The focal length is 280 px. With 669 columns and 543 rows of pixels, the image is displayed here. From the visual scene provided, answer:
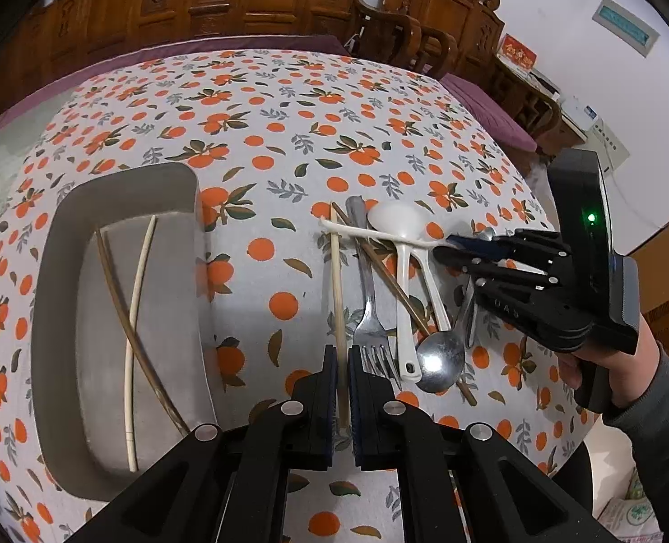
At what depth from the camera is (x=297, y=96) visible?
338 mm

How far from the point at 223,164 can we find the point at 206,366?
0.643ft

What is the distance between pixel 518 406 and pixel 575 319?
5.55 inches

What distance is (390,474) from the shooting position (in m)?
0.15

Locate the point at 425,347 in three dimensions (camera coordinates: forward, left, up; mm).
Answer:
(197, -68, -57)

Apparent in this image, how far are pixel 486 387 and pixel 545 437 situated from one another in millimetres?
113

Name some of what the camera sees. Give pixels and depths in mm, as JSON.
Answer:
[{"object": "pale chopstick", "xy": [336, 285], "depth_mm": 202}]

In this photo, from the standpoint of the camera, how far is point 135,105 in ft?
0.88

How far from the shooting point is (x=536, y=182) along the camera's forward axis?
52.30 inches

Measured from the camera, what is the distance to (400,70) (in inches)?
20.62

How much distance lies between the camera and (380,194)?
27.4 cm

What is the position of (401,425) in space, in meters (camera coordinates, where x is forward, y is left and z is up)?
(0.069, -0.019, -0.044)

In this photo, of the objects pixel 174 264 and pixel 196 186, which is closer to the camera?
pixel 196 186

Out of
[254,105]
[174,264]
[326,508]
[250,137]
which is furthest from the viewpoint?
[254,105]

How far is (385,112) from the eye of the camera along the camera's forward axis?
1.225ft

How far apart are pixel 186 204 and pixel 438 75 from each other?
0.80m

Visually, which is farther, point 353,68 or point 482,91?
point 482,91

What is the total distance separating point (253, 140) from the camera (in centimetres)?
27.0
